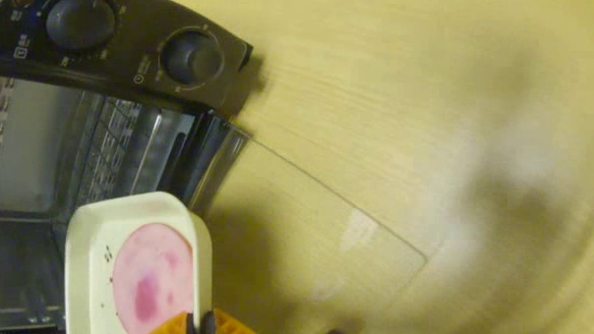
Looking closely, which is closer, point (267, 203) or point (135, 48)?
point (135, 48)

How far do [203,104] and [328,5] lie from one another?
0.130m

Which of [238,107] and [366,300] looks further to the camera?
[238,107]

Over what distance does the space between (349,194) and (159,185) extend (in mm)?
143

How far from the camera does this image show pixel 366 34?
191mm

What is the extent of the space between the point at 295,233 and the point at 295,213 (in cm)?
1.4

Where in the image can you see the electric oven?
(55, 155)

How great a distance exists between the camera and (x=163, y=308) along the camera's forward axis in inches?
5.57

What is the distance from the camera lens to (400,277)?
16.0 centimetres

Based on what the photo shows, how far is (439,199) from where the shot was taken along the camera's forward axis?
0.158 meters

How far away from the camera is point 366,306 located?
164 mm

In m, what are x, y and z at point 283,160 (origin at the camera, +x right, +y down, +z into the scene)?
(-0.009, -0.005, 0.213)

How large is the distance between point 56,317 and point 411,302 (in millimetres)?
304

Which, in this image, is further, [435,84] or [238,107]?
[238,107]

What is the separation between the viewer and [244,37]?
0.816ft

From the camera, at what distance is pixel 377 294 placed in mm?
164

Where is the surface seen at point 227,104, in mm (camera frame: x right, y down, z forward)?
(-54, -58, 247)

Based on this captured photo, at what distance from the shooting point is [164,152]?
0.233 metres

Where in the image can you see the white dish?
(92,283)
